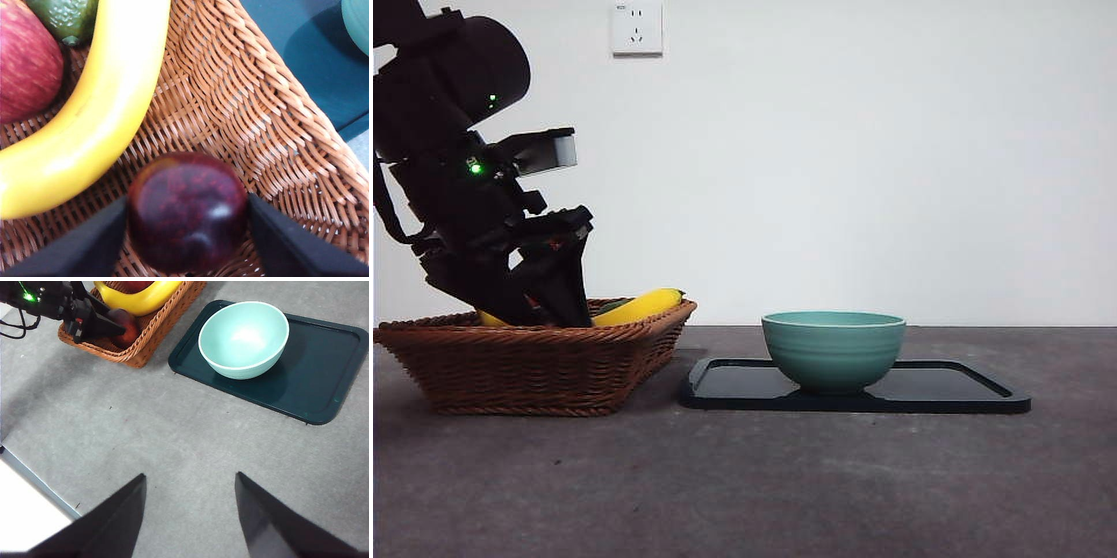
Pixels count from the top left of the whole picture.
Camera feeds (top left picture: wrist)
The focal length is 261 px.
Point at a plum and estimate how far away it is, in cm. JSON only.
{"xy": [187, 210], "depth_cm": 9.9}
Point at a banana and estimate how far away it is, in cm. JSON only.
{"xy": [98, 115], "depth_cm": 13.7}
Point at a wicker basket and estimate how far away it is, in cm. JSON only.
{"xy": [270, 133], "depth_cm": 15.0}
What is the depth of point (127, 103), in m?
0.141
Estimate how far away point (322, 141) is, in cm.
12.7
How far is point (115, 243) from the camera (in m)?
0.106
